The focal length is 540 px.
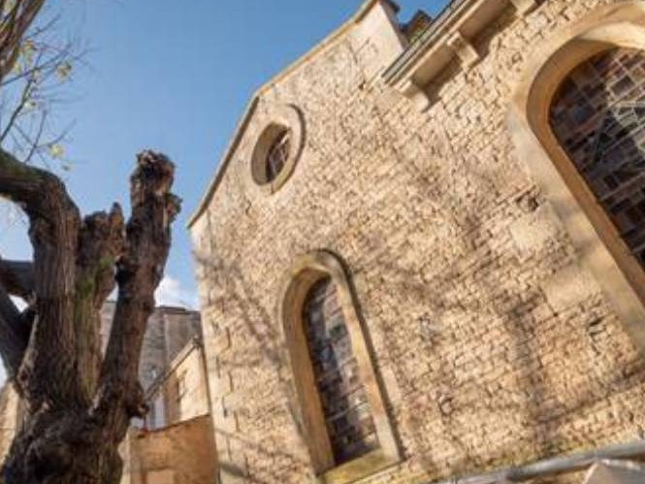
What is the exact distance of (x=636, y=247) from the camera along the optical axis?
4.66 meters

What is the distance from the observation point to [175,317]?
67.3 ft

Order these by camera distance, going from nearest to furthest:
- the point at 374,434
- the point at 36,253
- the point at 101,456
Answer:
the point at 101,456 < the point at 36,253 < the point at 374,434

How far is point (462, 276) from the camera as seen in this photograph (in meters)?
5.52

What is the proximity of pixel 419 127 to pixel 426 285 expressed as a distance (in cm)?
195

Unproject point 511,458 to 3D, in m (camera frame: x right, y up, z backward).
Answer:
(1.65, -1.89, -4.66)

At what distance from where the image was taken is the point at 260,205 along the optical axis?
861cm

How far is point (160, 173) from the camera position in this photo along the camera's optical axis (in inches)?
216

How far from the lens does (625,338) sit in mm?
4273

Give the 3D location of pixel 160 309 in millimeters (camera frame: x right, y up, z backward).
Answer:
(-6187, -2604, -20335)

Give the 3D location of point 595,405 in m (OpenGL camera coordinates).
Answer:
(2.16, -1.30, -4.26)

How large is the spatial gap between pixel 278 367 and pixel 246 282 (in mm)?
1644

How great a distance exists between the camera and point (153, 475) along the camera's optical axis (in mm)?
9116

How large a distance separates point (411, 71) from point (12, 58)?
14.2ft

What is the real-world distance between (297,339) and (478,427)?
2.97 metres

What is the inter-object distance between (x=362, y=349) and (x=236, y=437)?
8.89 ft

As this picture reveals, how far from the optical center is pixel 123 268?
438 centimetres

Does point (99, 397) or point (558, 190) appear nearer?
point (99, 397)

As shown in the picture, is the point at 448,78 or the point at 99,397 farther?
the point at 448,78

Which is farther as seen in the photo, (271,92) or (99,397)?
(271,92)

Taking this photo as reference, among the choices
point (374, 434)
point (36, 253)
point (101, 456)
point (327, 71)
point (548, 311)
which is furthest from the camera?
point (327, 71)

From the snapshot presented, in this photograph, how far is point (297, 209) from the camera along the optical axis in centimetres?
788

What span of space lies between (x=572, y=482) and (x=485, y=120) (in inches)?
140
